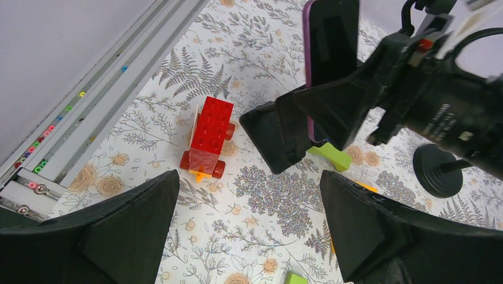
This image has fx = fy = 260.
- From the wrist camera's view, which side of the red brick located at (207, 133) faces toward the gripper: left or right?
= right
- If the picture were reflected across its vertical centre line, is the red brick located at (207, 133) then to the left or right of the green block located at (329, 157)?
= right
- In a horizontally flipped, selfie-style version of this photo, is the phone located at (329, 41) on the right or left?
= left
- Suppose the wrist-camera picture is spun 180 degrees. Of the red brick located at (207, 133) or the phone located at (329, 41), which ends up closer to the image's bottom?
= the phone
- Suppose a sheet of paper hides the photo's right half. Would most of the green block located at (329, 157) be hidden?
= yes
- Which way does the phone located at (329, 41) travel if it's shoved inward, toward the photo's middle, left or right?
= left
